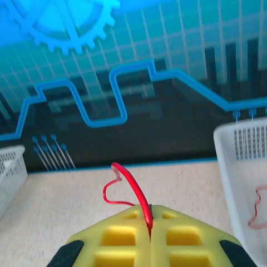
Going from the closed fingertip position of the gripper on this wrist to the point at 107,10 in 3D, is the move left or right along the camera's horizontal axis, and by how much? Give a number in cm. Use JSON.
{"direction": "left", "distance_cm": 6.2}

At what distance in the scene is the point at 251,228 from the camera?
0.397m

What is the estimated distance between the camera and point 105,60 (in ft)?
1.718

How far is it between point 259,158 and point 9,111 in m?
0.719

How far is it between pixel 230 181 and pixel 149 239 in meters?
0.372

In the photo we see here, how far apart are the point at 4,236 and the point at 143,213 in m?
0.641

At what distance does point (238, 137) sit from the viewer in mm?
517

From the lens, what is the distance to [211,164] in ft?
1.878

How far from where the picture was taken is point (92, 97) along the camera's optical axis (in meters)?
0.586

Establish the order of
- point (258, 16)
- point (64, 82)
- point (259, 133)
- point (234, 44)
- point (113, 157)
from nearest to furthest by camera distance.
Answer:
point (258, 16) < point (234, 44) < point (259, 133) < point (64, 82) < point (113, 157)

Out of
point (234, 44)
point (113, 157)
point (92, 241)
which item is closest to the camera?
point (92, 241)

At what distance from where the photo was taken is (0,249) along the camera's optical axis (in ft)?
1.779

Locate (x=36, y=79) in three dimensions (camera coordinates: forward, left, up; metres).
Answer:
(0.595, 0.257, 0.144)

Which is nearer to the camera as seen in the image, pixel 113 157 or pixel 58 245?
pixel 58 245

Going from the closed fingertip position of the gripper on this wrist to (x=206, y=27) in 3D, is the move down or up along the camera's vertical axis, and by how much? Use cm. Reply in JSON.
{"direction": "up", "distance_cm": 25.2}

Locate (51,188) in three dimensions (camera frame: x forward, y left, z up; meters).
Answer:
(0.688, 0.252, -0.170)

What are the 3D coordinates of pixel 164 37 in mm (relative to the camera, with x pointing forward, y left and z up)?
(464, -66, 205)

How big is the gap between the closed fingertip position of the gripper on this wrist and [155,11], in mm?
451

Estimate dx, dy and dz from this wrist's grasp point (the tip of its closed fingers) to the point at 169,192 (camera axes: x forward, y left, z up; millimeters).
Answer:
(446, -82, -111)

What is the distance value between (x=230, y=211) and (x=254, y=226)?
0.114 meters

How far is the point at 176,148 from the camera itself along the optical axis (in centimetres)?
61.6

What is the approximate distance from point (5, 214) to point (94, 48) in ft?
1.748

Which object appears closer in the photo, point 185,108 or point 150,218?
point 150,218

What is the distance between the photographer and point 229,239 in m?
0.061

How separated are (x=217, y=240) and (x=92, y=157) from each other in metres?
0.668

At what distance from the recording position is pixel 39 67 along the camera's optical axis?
0.574m

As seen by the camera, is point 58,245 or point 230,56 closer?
point 230,56
